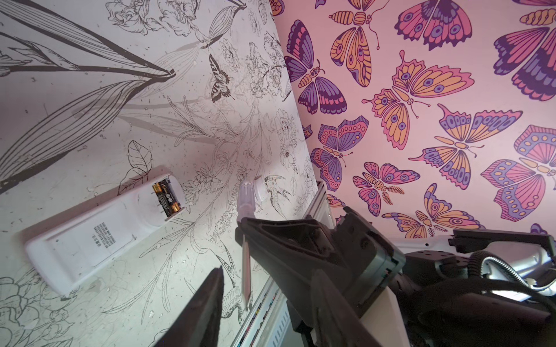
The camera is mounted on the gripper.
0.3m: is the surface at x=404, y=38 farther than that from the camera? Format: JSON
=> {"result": true}
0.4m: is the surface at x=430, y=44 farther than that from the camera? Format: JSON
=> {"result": true}
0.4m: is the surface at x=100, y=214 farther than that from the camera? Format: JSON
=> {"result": false}
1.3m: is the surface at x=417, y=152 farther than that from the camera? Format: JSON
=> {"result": false}
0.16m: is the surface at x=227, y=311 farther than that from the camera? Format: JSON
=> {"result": true}
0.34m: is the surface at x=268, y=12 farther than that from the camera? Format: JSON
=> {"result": true}
